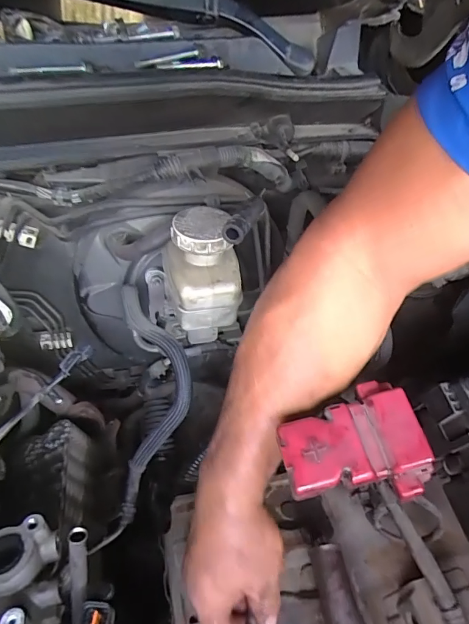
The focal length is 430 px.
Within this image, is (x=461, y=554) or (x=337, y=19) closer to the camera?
(x=461, y=554)

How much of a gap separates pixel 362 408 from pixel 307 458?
5.8 cm

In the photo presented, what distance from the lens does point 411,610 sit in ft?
1.22

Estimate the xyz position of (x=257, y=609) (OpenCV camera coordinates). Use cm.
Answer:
(1.8, 23.8, 34.1)

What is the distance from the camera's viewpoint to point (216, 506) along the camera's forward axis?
1.086ft

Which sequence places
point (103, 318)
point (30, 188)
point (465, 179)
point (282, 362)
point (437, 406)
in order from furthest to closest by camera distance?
point (103, 318), point (30, 188), point (437, 406), point (282, 362), point (465, 179)

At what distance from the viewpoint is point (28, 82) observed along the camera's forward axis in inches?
13.21

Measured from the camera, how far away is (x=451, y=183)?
231 mm

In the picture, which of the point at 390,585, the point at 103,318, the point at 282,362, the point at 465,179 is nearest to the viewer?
the point at 465,179

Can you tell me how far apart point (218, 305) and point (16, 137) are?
23.5 cm

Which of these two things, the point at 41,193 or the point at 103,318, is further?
the point at 103,318

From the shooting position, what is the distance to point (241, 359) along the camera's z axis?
33.8 cm

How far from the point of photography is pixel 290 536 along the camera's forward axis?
45.1 centimetres

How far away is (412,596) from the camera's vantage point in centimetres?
36.9

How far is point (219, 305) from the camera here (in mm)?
374

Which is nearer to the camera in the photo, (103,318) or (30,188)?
(30,188)

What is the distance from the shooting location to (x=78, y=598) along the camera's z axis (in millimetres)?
316

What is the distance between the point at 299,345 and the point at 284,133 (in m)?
0.26

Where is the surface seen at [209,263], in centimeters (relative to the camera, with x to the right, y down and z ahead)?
(-2.2, -4.3, 38.2)

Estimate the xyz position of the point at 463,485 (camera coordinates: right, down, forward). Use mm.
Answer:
(181, 137, 337)

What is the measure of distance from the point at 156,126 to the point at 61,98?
0.10m

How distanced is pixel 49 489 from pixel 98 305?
0.698 ft

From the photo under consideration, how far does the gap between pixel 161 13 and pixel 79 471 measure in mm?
512
